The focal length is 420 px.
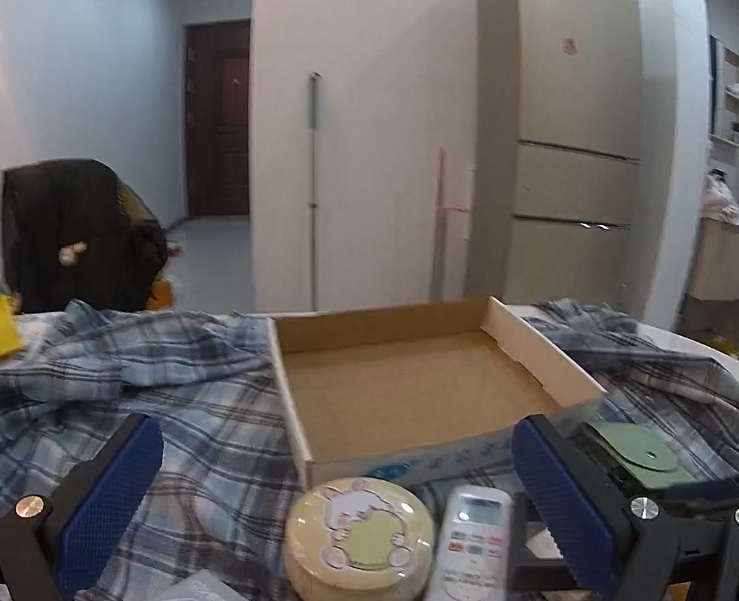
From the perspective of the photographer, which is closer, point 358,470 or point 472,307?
point 358,470

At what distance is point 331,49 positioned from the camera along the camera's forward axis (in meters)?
1.483

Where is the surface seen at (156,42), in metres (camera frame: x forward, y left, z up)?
(2.921, 1.877, 2.337)

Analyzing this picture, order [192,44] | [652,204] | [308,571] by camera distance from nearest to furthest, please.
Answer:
1. [308,571]
2. [652,204]
3. [192,44]

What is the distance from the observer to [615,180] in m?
1.269

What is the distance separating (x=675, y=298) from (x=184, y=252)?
3333 mm

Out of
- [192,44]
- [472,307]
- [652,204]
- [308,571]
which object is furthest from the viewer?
[192,44]

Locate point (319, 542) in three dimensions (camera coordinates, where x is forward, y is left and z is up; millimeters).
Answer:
(164, 20, -107)

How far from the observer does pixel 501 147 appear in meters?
1.365

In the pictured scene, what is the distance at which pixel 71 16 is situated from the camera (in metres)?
1.610

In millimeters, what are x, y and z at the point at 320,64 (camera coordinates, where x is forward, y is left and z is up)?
(1503, 183, 953)

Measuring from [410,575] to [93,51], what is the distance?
3122mm

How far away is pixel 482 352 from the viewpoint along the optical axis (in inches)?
16.50

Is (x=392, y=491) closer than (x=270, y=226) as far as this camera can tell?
Yes

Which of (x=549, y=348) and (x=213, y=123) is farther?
(x=213, y=123)

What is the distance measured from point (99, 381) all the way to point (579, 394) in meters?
0.388

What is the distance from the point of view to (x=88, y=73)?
6.483 ft

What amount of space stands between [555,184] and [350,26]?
1014 millimetres

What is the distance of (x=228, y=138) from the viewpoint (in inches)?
154.41

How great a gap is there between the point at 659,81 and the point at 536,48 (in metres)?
0.732

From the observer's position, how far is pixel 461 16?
1451 millimetres

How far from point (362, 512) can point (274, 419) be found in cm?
14.8

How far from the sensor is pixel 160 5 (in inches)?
110.87
